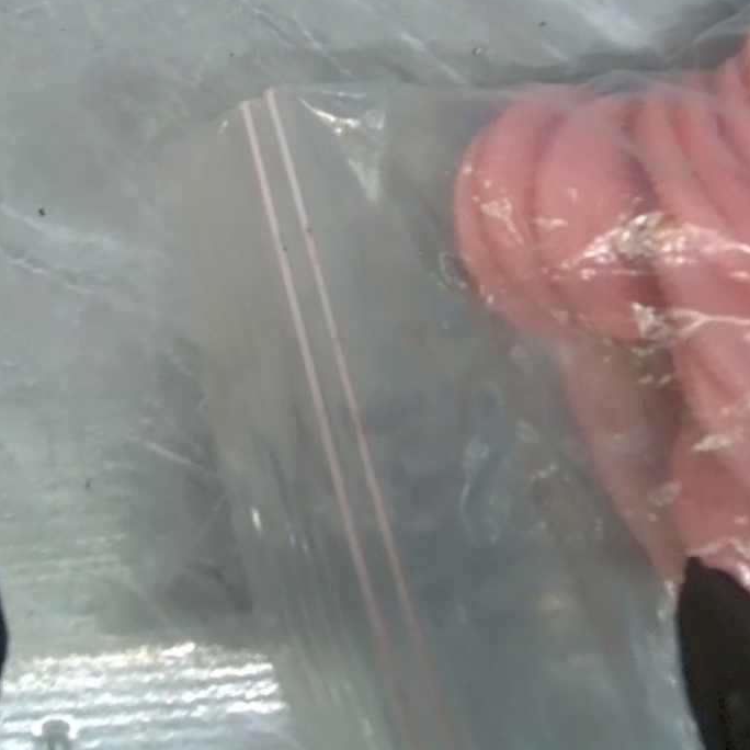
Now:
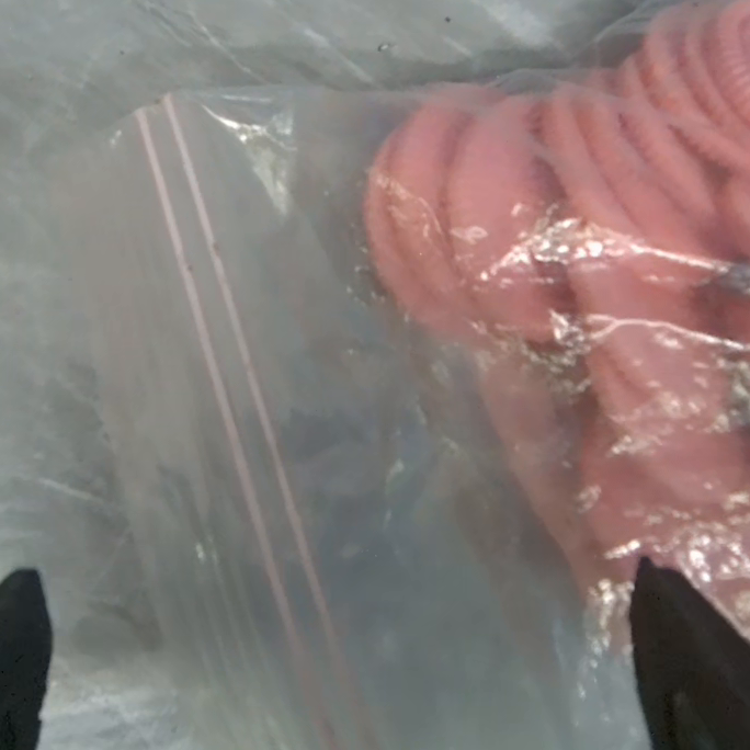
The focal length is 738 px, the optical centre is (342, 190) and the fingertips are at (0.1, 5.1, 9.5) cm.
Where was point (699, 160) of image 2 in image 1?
out of view
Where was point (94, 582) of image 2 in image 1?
[192, 543]
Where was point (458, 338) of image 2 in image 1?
[539, 326]
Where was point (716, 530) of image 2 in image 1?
out of view
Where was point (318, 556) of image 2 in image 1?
[397, 530]
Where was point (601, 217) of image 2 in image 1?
[689, 213]
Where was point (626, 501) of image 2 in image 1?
[710, 500]
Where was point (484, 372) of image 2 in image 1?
[564, 361]
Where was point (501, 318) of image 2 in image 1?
[583, 308]
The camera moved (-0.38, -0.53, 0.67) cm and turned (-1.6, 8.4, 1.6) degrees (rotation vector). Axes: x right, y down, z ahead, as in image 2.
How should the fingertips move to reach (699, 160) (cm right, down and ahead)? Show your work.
Match in image 1: out of view, so can't triangulate
Depth by eye ≈ 12.8 cm
Right of the camera = (x - centre x) × depth / focal length = (699 - 342) × 12.8 / 738 = 6.2 cm
Down from the camera = (y - centre y) × depth / focal length = (160 - 190) × 12.8 / 738 = -0.5 cm
From the fingertips = (right, down, depth) - fingertips = (6.2, -0.5, 12.8) - (0.1, 5.1, 9.5) = (6.1, -5.6, 3.3) cm
Between the fingers? no
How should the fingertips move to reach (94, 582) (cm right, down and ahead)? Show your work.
Match in image 1: (192, 543)
Lens distortion: small
Corrected for the turn = (192, 543) rotated by (1.6, -8.4, -1.6) degrees = (88, 537)
Shift in y = 537 - 582 = -45 px
Pixels from centre = 537 - 190 = 347 px
Depth = (focal length × move down - pixels from centre × move ahead) / shift = (738 × (-0.53) - 347 × 0.67) / (-45) = (-391.14 - 232.49) / (-45) = -623.63 / (-45) = 13.9 cm
Right of the camera ≈ -4.6 cm
Down from the camera ≈ 7.0 cm
From the fingertips = (right, down, depth) - fingertips = (-4.6, 7.0, 13.9) - (0.1, 5.1, 9.5) = (-4.7, 1.9, 4.4) cm
Between the fingers? no
